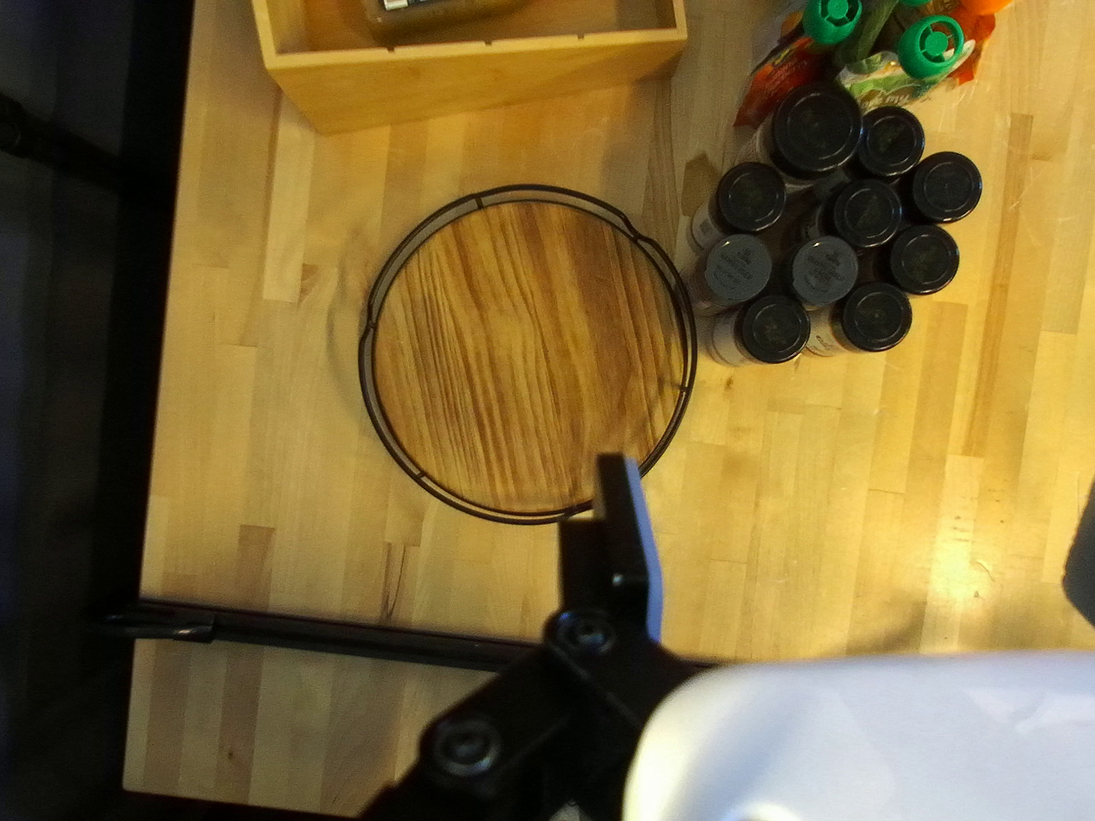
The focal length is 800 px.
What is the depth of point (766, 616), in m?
0.618
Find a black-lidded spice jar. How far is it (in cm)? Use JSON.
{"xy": [756, 334], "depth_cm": 50.0}
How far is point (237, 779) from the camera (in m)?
0.633
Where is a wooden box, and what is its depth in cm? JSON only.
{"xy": [564, 46], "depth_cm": 51.4}
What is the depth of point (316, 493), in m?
0.620
